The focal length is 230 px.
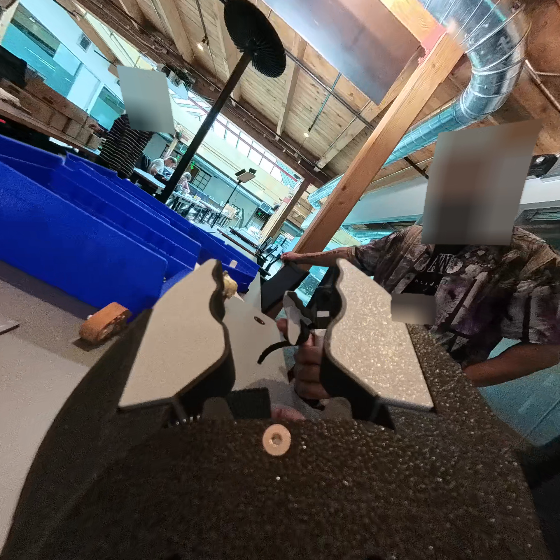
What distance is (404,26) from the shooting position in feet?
5.814

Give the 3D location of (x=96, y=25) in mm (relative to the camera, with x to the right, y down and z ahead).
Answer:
(-3837, -5327, 4918)

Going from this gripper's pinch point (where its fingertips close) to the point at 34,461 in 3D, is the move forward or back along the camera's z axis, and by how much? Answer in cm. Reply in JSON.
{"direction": "back", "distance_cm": 9.4}

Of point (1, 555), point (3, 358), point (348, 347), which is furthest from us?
point (3, 358)

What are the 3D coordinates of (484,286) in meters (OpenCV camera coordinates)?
(0.654, 0.022, 0.752)

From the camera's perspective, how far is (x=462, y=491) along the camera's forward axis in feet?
0.146

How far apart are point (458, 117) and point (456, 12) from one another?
68.8 centimetres

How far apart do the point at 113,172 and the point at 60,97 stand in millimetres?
2166

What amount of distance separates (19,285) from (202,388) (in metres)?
0.317

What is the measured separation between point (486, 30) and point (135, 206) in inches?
81.12

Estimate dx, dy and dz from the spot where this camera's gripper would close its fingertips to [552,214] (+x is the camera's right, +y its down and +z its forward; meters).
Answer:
(2.332, -0.550, 1.869)

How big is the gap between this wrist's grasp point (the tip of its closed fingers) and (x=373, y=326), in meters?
0.074

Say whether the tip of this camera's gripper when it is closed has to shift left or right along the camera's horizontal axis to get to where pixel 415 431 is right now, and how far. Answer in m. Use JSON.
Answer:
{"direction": "right", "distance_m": 0.032}

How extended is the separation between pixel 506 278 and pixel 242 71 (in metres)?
1.645

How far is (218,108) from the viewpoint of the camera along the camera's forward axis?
1394 mm

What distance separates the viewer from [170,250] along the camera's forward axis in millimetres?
468

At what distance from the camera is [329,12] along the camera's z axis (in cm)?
172.2

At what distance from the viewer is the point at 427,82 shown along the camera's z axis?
1636 mm

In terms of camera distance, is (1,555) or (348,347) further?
(348,347)

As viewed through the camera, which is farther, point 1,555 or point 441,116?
point 441,116

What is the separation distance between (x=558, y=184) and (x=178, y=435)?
9.752 ft

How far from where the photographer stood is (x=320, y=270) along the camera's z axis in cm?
432.0

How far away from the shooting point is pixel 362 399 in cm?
6.4

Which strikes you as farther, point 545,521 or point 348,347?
point 545,521

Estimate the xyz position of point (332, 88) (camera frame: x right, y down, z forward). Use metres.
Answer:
(0.772, -2.845, 3.486)

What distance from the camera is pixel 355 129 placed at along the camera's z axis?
3711 mm

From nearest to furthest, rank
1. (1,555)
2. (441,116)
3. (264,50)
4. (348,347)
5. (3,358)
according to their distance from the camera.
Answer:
(1,555), (348,347), (3,358), (264,50), (441,116)
